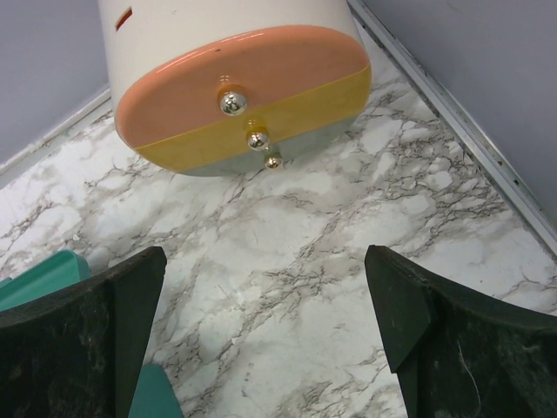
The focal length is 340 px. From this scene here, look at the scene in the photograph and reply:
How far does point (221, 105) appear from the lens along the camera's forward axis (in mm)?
256

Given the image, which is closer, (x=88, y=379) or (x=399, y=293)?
(x=88, y=379)

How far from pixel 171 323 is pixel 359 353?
0.815ft

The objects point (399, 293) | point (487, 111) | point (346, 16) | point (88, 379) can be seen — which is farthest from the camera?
point (487, 111)

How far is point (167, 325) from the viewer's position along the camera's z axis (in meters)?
0.462

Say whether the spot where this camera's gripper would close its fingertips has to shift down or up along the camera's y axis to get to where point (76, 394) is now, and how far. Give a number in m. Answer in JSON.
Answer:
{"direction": "down", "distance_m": 0.027}

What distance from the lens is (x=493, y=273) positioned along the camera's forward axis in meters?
0.399

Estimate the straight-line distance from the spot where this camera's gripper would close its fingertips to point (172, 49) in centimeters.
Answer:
15.7

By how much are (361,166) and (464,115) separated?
16.4cm

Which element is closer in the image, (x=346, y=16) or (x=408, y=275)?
(x=408, y=275)

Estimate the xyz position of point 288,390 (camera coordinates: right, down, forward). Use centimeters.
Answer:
(1.0, 22.3, 42.2)

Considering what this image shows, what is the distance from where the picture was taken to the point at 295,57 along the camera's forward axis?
239 mm

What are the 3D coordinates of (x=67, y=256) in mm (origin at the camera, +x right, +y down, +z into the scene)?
(-260, 56, 415)

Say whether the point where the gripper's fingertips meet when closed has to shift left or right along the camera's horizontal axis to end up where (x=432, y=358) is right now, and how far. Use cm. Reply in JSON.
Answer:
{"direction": "right", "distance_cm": 4.7}

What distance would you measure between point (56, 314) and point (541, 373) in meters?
0.098

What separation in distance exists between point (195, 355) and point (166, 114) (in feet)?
1.061

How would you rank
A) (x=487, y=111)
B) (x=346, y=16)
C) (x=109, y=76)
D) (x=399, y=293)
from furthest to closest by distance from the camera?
(x=487, y=111), (x=109, y=76), (x=346, y=16), (x=399, y=293)

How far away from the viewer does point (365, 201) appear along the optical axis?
0.437 meters

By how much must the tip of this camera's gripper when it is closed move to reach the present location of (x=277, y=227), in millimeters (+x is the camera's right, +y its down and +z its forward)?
(3, 4, 304)

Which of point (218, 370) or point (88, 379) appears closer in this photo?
point (88, 379)

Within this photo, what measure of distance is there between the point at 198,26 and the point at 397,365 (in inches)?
8.71

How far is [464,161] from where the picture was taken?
0.422 metres

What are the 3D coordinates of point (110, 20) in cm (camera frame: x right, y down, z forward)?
(-13.3, -14.8, 26.4)

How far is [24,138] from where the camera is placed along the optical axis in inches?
21.21

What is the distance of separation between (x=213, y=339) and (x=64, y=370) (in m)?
0.393

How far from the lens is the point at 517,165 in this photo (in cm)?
43.6

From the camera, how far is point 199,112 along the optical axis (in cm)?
27.5
